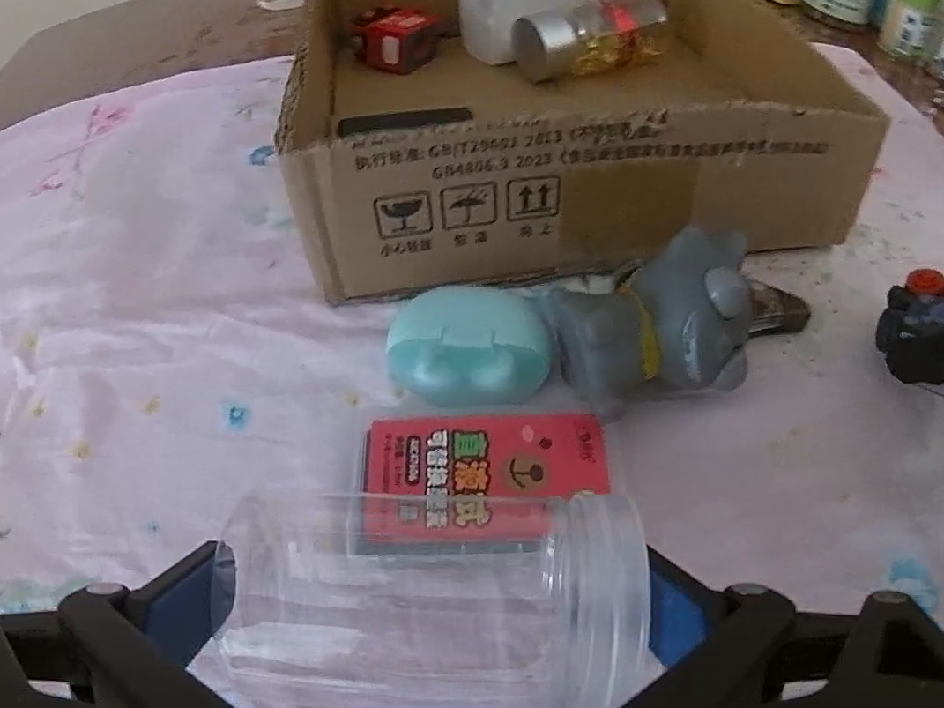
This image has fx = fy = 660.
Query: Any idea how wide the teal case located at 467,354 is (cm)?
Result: approx. 5.8 centimetres
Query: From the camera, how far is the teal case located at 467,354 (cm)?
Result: approx. 22.0 centimetres
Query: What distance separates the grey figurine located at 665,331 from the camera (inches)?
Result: approx. 7.8 inches
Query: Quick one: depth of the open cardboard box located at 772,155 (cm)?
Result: approx. 22.1 centimetres
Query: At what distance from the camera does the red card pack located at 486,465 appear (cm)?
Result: approx. 20.6 centimetres
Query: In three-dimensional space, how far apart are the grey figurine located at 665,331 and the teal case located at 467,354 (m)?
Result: approx. 0.066 metres
